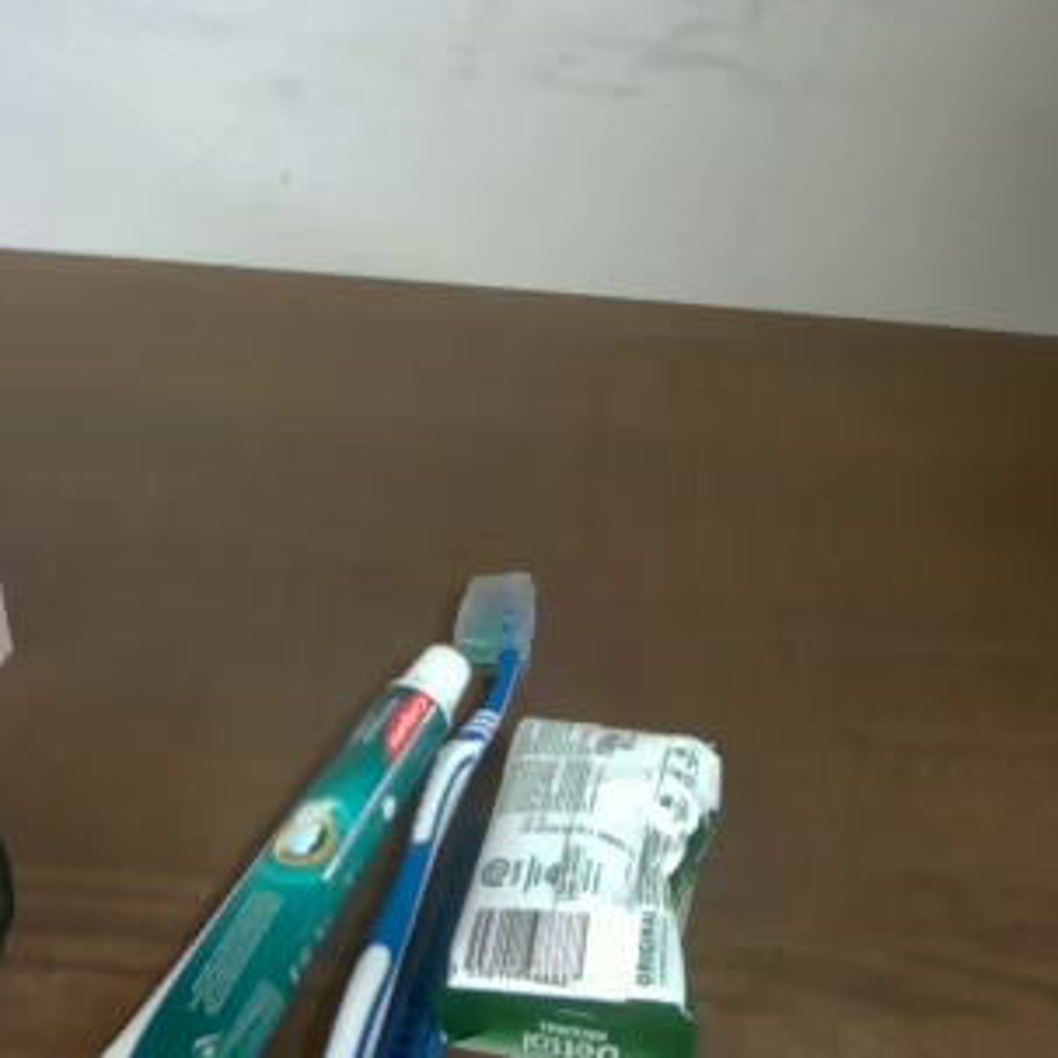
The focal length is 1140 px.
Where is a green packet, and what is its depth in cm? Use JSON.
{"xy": [563, 989], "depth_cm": 23.2}
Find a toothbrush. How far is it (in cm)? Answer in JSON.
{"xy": [494, 637], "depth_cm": 35.3}
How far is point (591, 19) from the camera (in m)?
0.559
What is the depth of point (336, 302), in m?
0.591
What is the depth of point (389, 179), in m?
0.595
